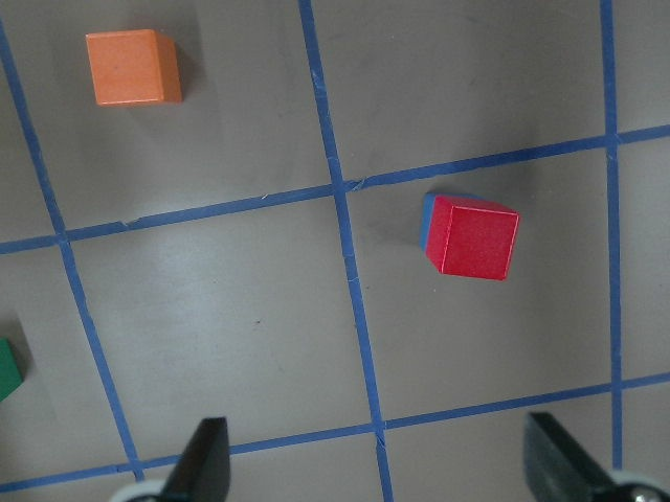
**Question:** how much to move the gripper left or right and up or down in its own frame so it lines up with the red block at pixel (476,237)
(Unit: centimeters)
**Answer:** right: 8.3 and up: 4.7

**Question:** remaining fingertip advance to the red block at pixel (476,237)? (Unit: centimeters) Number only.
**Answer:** 17.9

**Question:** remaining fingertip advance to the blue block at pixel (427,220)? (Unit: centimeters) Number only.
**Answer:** 24.7

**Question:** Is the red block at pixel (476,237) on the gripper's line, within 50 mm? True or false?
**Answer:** false

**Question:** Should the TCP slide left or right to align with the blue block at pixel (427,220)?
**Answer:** right

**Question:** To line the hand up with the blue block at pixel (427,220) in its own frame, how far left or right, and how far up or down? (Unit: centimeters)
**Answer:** right: 6.2 and up: 5.6

